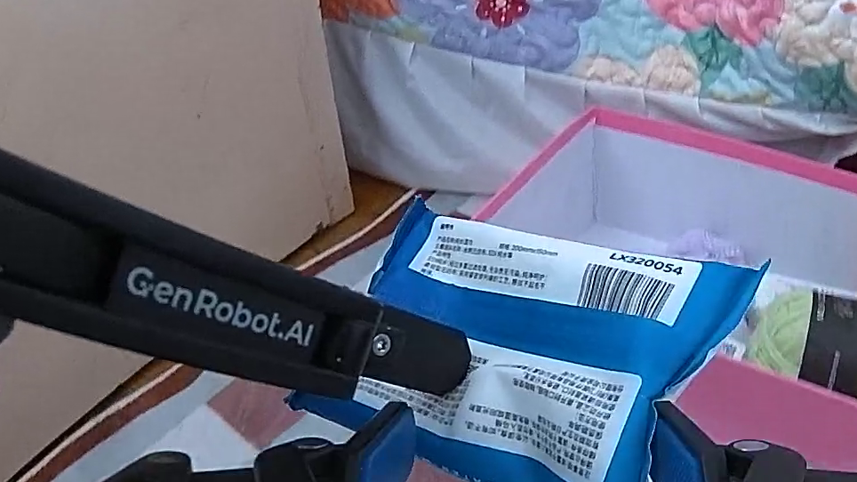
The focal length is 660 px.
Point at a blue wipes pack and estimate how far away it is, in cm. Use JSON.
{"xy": [580, 333], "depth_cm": 14.8}
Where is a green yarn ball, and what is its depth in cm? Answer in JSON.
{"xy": [777, 338], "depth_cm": 37.5}
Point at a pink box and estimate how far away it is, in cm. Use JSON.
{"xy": [619, 181], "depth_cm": 52.4}
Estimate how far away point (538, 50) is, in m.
0.53
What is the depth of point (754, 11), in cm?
44.5
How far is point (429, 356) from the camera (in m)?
0.15
